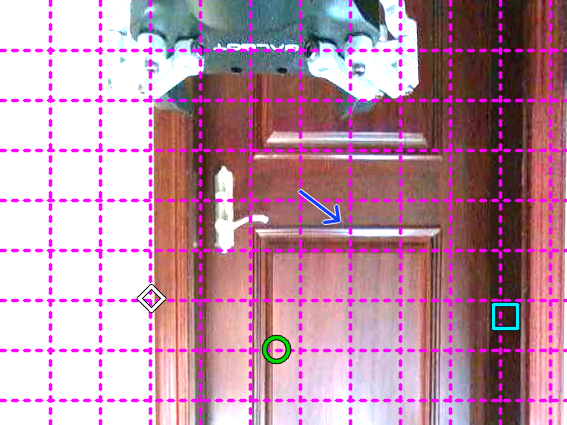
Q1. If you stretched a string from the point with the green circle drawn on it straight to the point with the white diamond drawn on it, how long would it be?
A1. about 28.9 centimeters

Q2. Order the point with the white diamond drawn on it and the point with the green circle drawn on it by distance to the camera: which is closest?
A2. the point with the white diamond drawn on it

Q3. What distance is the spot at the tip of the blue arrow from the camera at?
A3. about 71.0 centimeters

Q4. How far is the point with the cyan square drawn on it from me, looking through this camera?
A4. about 66.4 centimeters

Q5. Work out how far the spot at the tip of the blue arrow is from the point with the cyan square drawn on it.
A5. about 38.7 centimeters

